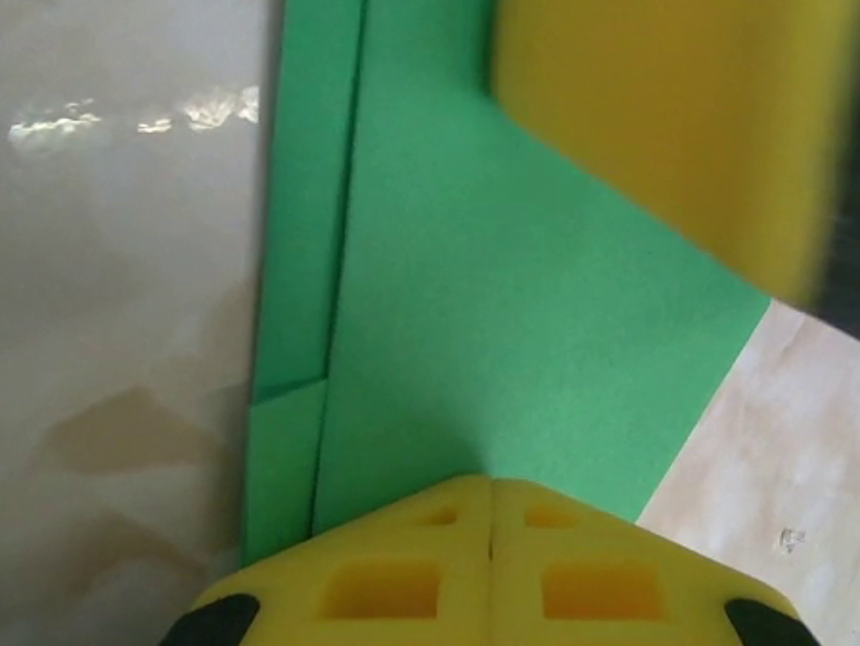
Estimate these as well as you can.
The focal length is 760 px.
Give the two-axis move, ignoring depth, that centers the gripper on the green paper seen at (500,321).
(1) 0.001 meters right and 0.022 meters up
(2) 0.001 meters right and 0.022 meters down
1
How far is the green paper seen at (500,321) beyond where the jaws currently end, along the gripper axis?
0.010 meters
